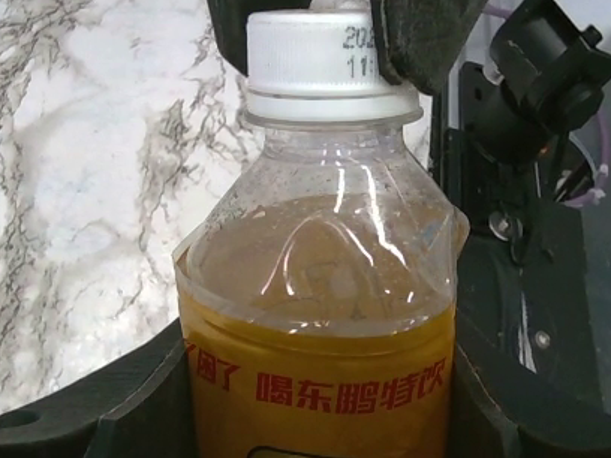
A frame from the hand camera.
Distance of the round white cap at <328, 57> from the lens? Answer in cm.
approx. 9.1 cm
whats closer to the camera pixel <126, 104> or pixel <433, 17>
pixel <433, 17>
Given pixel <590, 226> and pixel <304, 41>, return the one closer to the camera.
pixel <304, 41>
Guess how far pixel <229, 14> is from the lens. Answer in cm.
approx. 11.3 cm
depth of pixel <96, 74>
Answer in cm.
approx. 46.3 cm
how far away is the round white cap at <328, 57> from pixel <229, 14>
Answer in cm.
approx. 3.1 cm
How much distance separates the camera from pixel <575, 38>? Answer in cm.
approx. 38.1 cm
